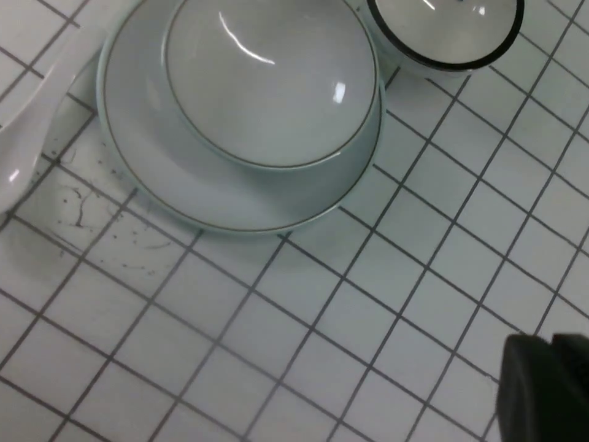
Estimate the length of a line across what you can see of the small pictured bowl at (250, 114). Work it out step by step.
Real size ≈ 12.9 cm
Opposite edges: (169, 85), (377, 85)
Apparent size = 377 - 169 = 208 px
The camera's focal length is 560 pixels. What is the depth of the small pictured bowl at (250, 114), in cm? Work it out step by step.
Depth = focal length * real size / apparent size = 560 * 12.9 / 208 = 34.7 cm
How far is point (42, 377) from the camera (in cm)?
33.0
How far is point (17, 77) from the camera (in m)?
0.348
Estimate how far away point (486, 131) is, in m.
0.440
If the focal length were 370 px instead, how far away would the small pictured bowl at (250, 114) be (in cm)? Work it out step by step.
Depth = focal length * real size / apparent size = 370 * 12.9 / 208 = 22.9 cm
